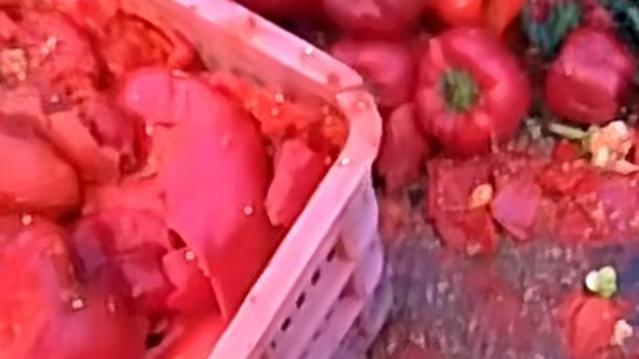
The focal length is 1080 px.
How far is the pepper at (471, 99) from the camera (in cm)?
81.2
